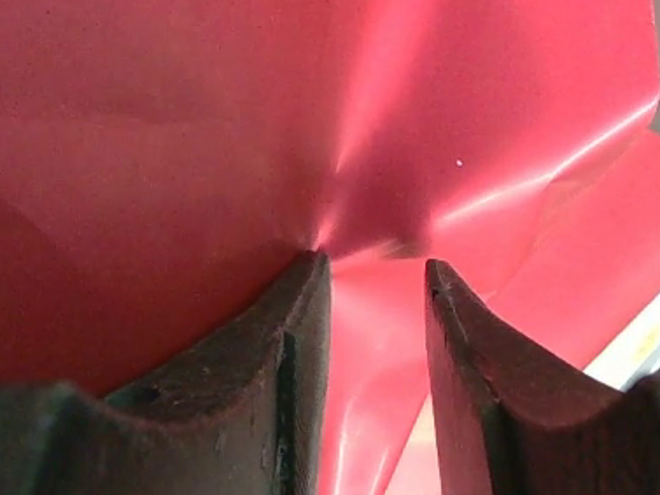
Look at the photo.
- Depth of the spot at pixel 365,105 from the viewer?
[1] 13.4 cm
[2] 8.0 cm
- [1]
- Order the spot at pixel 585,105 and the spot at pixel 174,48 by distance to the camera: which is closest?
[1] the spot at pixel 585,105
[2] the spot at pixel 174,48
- [2]
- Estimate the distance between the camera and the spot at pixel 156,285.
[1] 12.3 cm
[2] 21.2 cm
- [1]
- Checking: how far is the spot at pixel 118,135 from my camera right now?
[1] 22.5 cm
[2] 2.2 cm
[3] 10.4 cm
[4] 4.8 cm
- [3]
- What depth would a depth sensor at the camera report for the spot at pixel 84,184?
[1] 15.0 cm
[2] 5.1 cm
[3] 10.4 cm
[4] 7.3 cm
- [3]
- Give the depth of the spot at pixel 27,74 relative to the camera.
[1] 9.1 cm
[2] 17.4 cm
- [1]
